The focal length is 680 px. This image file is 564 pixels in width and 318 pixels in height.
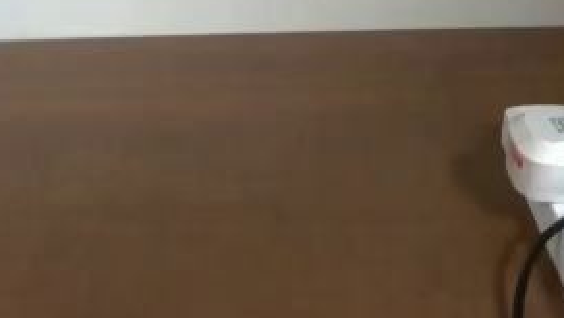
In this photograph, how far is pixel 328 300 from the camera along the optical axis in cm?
34.0

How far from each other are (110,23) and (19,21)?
0.087 m

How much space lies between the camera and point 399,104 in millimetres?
503

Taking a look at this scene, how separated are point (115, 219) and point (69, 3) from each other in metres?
0.293

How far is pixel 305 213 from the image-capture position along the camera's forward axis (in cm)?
39.8

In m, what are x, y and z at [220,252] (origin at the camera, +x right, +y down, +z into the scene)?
(-0.034, 0.050, 0.373)

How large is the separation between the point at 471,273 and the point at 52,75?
1.257 feet

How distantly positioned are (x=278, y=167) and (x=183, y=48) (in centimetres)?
21.1

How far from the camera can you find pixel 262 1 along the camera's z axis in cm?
60.4

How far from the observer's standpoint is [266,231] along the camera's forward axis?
385 millimetres

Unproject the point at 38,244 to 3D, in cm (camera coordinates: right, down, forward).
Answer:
(-13.8, 4.8, 38.2)

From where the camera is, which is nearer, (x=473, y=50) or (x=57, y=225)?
(x=57, y=225)

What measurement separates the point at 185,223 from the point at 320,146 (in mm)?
114

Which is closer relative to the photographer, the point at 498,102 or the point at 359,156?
the point at 359,156

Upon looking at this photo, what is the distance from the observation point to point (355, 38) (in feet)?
1.986

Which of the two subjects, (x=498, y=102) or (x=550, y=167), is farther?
(x=498, y=102)

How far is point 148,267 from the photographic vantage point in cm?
36.5

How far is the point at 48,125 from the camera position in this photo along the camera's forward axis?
1.618ft

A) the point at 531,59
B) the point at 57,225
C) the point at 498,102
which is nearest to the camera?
the point at 57,225

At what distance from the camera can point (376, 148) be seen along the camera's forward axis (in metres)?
0.454

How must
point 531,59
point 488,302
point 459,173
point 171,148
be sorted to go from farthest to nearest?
point 531,59 > point 171,148 > point 459,173 > point 488,302

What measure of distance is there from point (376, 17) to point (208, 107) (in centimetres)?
19.6

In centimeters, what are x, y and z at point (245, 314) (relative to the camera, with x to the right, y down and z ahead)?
(-1.8, 7.5, 33.4)
